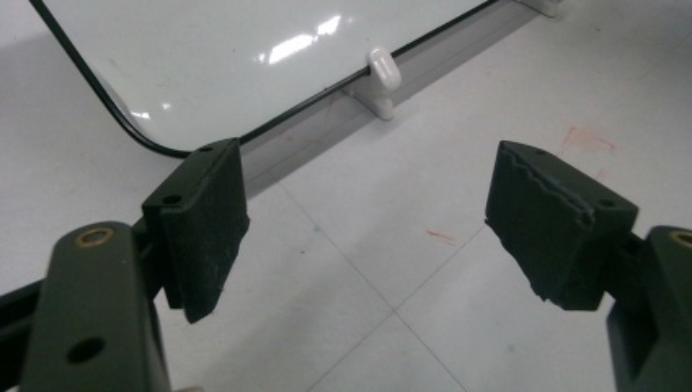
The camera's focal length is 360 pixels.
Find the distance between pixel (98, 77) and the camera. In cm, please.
12.8 cm from the camera.
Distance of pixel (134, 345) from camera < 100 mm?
Yep
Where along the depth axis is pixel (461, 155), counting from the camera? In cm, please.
About 19.0 cm.
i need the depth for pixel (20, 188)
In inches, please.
Roughly 6.7 in.
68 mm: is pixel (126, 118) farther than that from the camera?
Yep
